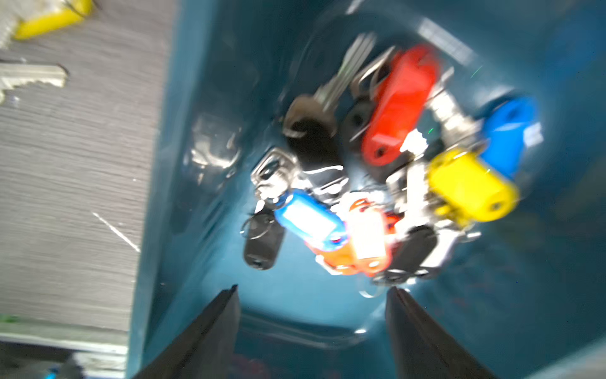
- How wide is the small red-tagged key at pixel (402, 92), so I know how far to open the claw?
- 2.1 centimeters, roughly.
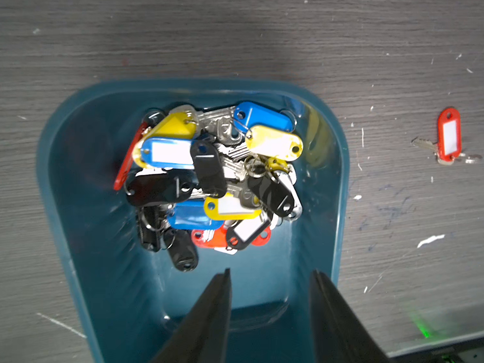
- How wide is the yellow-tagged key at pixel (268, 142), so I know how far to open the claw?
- 2.0 centimeters, roughly.
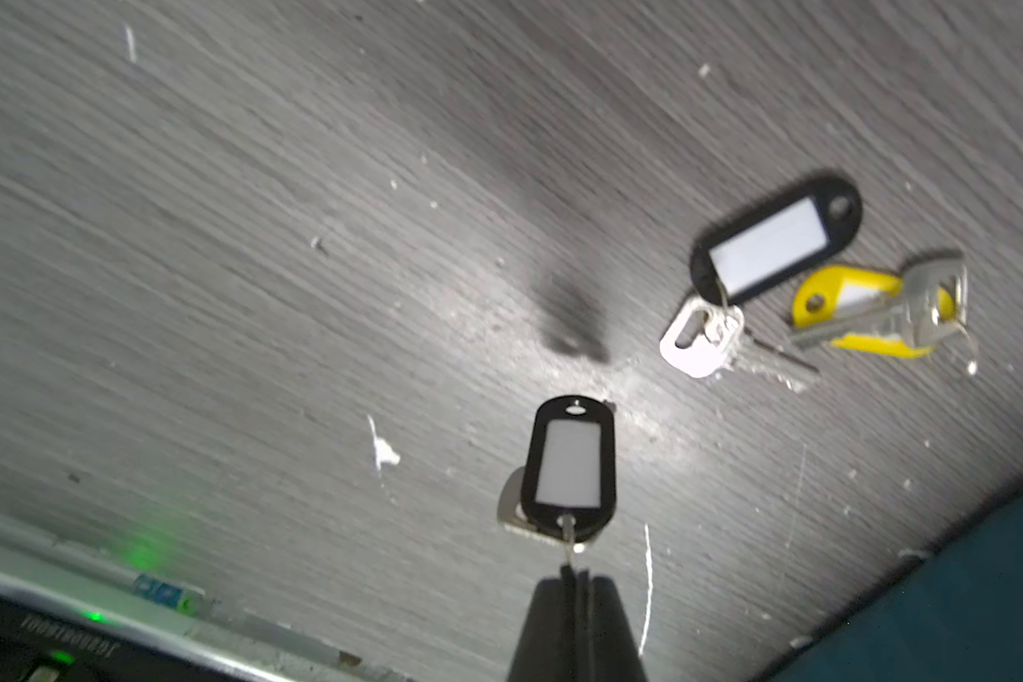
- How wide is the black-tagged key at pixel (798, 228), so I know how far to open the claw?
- 2.1 centimeters, roughly.
